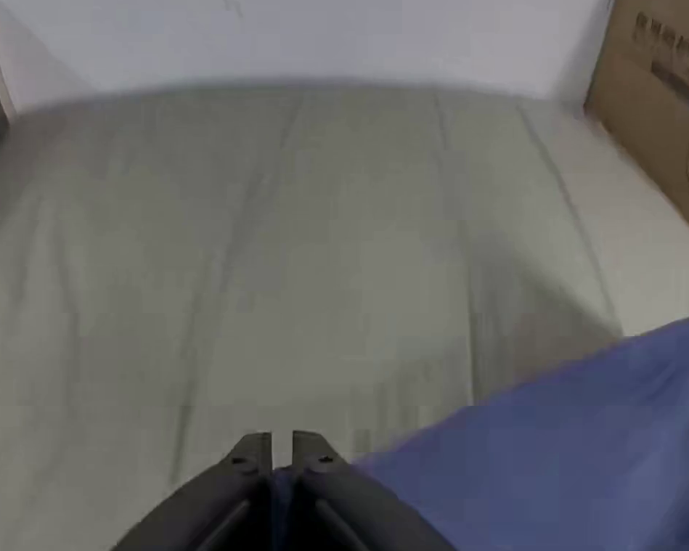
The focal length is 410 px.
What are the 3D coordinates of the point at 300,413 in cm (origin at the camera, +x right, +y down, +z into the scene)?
(-3.9, 12.8, 36.7)

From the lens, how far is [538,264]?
0.530 metres

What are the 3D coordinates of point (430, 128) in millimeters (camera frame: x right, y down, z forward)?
(170, -276, 748)

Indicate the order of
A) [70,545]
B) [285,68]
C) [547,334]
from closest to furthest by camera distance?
[70,545] → [547,334] → [285,68]

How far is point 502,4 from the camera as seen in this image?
77.8 cm

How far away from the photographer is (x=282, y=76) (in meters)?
0.852

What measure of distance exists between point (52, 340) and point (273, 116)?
21.81 inches

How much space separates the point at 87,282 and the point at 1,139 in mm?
591

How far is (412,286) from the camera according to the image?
0.482 m

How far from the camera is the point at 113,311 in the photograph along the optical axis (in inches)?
16.25

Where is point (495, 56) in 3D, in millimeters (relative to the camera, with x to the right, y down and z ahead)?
(380, -520, 876)

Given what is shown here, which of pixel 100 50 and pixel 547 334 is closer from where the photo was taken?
pixel 547 334

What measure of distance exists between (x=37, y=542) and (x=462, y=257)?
0.561m

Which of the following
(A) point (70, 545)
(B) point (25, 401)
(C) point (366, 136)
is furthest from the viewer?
(C) point (366, 136)

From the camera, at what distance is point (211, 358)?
0.392 metres

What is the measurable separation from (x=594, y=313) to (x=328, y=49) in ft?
2.401

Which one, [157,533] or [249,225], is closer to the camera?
[157,533]

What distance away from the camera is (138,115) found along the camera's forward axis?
0.723 m

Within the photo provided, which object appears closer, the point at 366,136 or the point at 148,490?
the point at 148,490

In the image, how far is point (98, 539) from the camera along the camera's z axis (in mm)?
258

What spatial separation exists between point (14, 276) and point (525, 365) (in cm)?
63.6

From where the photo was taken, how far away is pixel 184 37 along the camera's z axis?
0.743 meters

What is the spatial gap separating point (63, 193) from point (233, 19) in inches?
19.87
